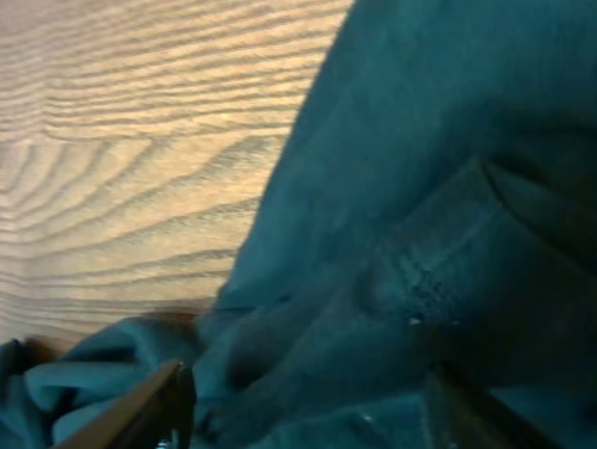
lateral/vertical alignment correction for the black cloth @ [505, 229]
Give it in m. Needs 0.038m right and 0.033m up to point at the black cloth.
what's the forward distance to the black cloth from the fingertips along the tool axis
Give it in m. 0.006m from the fingertips.
